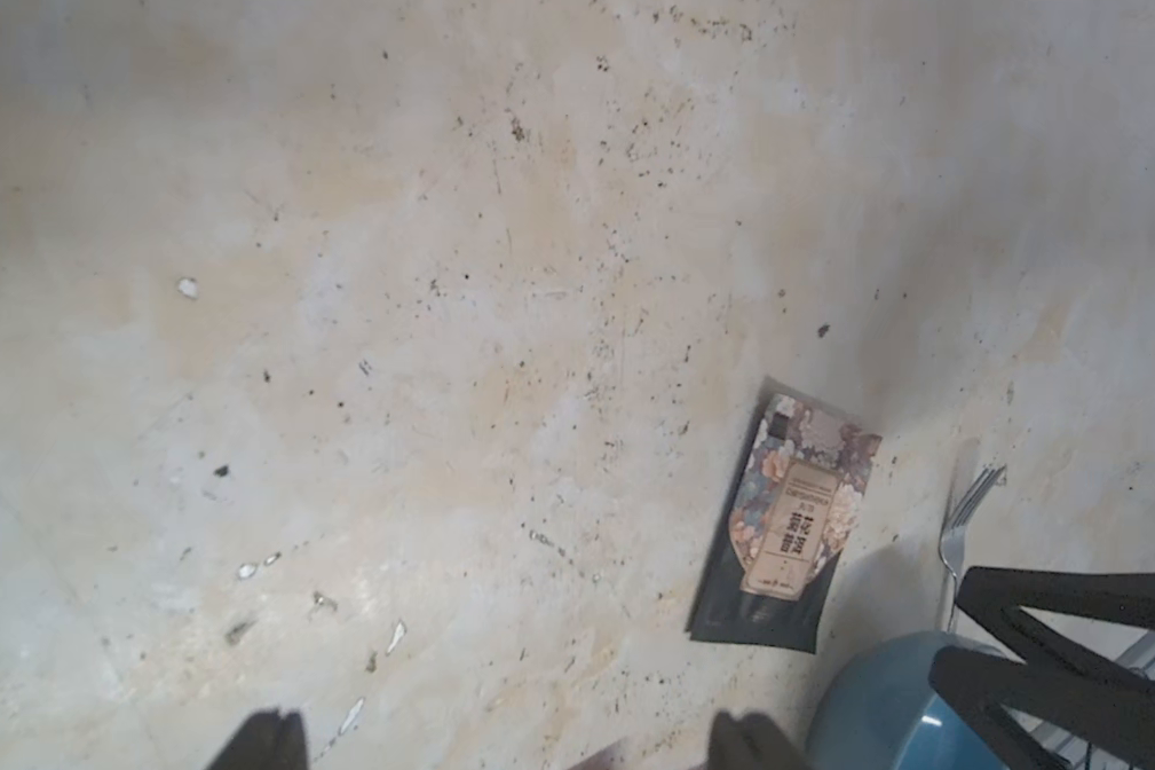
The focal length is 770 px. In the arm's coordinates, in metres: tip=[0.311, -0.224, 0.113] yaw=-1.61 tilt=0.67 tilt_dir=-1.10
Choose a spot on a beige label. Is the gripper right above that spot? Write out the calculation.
Beige label: pixel (776, 575)
Going straight down, the gripper lands at: (241, 476)
Offset right in the image ≈ 0.193 m
Offset up in the image ≈ -0.077 m
Image right, in the arm's axes = (cos(yaw), sin(yaw)) = (cos(-1.61), sin(-1.61)) = (-0.039, -0.999)
Image up, in the arm's axes = (-sin(yaw), cos(yaw)) = (0.999, -0.039)
Move = offset right × image right + offset up × image up = 0.193 × (-0.039, -0.999) + (-0.077) × (0.999, -0.039) = (-0.084, -0.190) m
Target = tip + move = (0.311, -0.224) + (-0.084, -0.190) = (0.227, -0.414) m
Distance to move = √((-0.084)² + (-0.190)²) = 0.208 m
Lined up (within 0.02 m)? 0.208 ≥ 0.02, so no
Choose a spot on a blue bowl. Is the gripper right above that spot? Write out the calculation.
Blue bowl: pixel (884, 756)
Going straight down, the gripper lands at: (241, 476)
Offset right in the image ≈ 0.229 m
Offset up in the image ≈ -0.147 m
Image right, in the arm's axes = (cos(yaw), sin(yaw)) = (cos(-1.61), sin(-1.61)) = (-0.039, -0.999)
Image up, in the arm's axes = (-sin(yaw), cos(yaw)) = (0.999, -0.039)
Move = offset right × image right + offset up × image up = 0.229 × (-0.039, -0.999) + (-0.147) × (0.999, -0.039) = (-0.156, -0.223) m
Target = tip + move = (0.311, -0.224) + (-0.156, -0.223) = (0.155, -0.447) m
Distance to move = √((-0.156)² + (-0.223)²) = 0.272 m
Lined up (within 0.02 m)? 0.272 ≥ 0.02, so no
